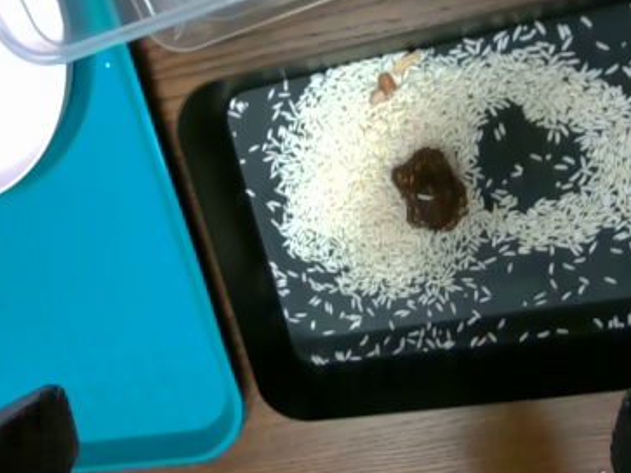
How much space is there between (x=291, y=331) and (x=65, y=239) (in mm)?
147

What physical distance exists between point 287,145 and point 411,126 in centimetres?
6.5

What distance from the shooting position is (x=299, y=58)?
28.1 cm

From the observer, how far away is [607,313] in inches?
11.60

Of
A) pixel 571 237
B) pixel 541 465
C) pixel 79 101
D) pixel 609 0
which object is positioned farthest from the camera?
pixel 541 465

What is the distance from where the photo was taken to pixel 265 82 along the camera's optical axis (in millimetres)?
287

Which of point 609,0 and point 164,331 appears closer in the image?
point 609,0

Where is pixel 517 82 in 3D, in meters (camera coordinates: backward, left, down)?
(-0.261, -0.096, -0.073)

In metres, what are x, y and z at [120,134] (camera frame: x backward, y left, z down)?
(-0.315, 0.108, -0.057)

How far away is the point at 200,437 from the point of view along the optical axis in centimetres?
37.3

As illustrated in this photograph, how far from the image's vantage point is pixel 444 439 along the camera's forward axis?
1.126 ft

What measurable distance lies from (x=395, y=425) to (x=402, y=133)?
0.179 meters

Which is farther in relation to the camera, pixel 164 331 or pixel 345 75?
pixel 164 331

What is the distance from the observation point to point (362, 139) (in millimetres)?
286

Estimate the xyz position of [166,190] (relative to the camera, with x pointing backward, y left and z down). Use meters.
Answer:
(-0.307, 0.080, -0.025)

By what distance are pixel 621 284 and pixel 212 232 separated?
21.7cm

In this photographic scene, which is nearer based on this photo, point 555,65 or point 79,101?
point 555,65

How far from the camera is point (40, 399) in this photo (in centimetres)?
9.0

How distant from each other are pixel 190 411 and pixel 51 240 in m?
0.138

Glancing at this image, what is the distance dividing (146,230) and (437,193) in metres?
0.171

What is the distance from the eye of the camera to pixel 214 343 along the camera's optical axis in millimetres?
337

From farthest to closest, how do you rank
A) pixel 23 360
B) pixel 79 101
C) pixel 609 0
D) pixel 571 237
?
1. pixel 23 360
2. pixel 79 101
3. pixel 571 237
4. pixel 609 0

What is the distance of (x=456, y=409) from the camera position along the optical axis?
1.098 ft
